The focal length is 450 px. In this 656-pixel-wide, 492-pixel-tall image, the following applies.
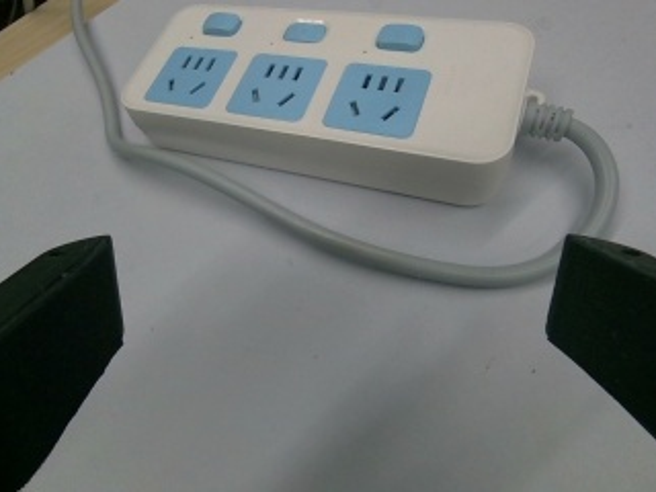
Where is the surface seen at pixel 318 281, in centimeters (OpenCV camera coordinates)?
(-0.4, 1.4, 17.1)

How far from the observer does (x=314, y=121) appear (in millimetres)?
169

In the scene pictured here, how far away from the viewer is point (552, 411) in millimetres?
140

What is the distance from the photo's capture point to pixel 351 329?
161 mm

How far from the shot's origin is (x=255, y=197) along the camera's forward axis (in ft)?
0.591

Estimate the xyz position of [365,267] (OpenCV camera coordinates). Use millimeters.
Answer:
(14, 8, 170)

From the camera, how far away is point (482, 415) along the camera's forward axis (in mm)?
142

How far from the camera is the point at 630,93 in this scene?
190 millimetres

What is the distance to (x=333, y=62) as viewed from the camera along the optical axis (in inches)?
7.17

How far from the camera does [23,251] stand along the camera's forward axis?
0.649ft

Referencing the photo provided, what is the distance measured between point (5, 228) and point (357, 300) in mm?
175

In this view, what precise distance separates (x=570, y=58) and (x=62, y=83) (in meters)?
0.267

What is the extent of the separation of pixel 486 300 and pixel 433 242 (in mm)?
28

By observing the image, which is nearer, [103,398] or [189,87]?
[103,398]

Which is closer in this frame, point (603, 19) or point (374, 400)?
point (374, 400)

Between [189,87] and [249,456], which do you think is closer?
[249,456]

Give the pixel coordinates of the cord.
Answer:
[349, 244]

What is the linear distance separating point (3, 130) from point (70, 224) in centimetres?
9.2

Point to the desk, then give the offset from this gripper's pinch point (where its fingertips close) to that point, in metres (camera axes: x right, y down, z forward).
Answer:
(277, 390), offset (-0.020, 0.043, 0.040)

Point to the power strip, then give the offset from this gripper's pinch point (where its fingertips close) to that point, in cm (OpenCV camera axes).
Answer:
[472,113], offset (4.8, -5.5, 4.7)
